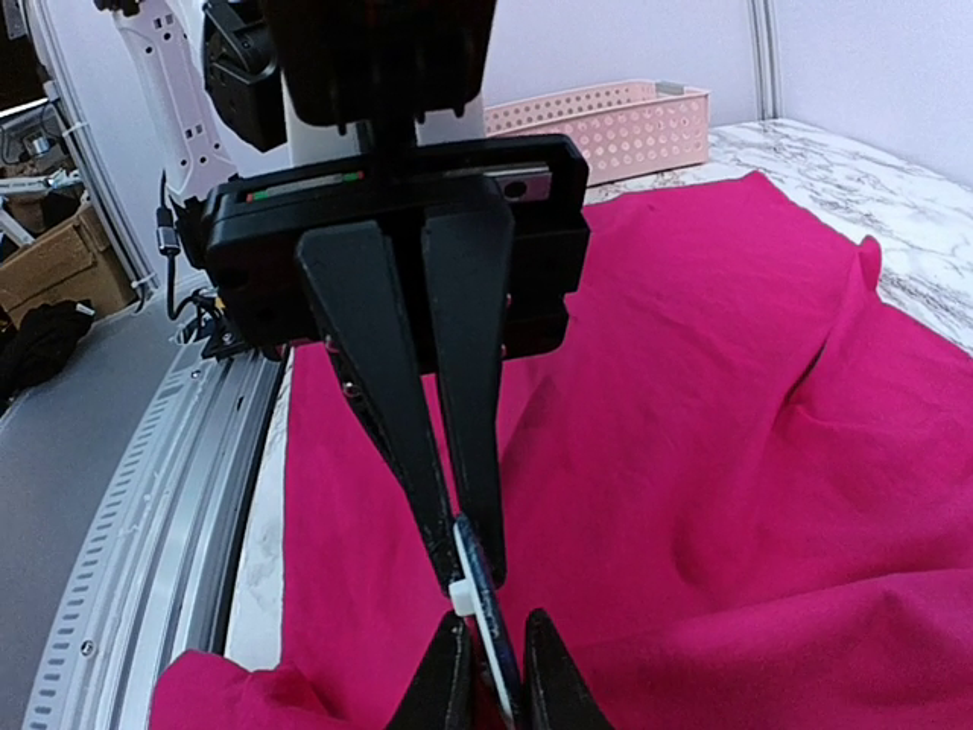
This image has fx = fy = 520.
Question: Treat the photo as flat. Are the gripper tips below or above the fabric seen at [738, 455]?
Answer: below

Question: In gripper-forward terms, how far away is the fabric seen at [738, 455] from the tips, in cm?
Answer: 10.6 cm

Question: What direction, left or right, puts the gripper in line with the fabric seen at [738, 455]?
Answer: right

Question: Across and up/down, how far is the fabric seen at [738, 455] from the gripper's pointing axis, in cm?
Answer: right by 10.7 cm, down by 3.5 cm

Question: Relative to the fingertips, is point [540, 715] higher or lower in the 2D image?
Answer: lower

